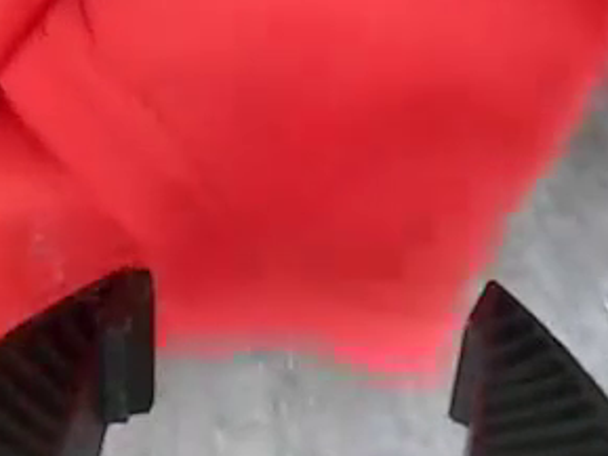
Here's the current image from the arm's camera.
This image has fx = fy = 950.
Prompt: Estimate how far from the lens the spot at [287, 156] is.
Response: ~14.9 cm

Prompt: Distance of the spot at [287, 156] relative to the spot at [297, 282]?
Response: ~2.2 cm

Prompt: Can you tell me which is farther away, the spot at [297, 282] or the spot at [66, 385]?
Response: the spot at [297, 282]

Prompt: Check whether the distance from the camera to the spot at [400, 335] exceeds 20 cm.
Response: no

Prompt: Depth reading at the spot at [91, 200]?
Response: ~14.7 cm

